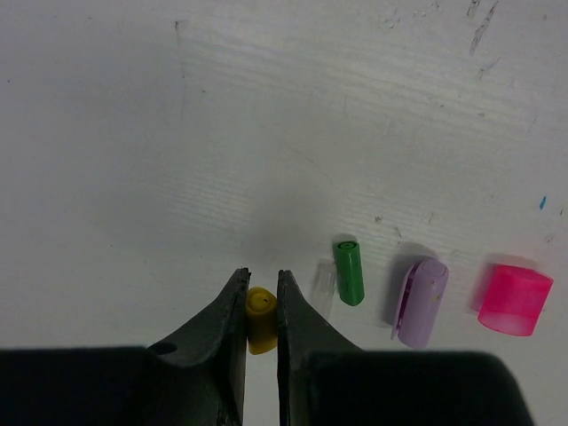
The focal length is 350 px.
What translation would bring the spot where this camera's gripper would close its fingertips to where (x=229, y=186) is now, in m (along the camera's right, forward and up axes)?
(-0.020, 0.017, 0.038)

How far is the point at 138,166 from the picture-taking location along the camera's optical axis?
0.163m

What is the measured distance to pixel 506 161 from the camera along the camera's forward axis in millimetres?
156

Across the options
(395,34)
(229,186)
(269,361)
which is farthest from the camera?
(269,361)

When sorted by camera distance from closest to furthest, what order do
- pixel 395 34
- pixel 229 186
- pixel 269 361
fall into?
pixel 395 34 < pixel 229 186 < pixel 269 361

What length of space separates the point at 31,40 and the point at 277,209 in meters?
0.129

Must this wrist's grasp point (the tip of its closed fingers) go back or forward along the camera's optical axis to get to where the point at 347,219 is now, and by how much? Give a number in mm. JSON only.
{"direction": "forward", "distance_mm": 20}

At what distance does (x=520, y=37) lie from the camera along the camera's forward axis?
14.0 centimetres

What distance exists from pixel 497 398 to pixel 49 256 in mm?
209

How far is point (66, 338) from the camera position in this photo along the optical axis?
19.8 centimetres

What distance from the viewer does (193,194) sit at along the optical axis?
167mm

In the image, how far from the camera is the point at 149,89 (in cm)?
15.2

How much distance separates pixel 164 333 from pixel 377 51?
0.180 metres

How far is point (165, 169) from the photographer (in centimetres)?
16.3

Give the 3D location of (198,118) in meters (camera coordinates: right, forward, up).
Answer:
(-0.041, 0.155, 0.044)

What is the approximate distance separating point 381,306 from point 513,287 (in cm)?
6.3

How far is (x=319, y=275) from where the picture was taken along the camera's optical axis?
178mm

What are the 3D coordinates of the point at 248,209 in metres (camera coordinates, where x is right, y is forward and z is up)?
(-0.020, 0.168, 0.003)

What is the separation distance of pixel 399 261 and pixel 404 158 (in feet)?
0.170

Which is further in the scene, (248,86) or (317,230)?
(317,230)

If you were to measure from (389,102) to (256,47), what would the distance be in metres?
0.061

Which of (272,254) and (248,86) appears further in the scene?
(272,254)

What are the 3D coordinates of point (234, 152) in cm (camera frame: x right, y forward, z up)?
(-2.5, 15.9, 2.9)

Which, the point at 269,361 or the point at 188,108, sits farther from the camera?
the point at 269,361

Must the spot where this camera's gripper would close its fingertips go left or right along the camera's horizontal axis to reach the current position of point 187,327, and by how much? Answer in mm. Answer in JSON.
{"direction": "left", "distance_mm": 17}

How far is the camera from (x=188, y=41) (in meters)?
0.145

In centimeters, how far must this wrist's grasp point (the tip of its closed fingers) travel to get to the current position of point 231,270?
3.8
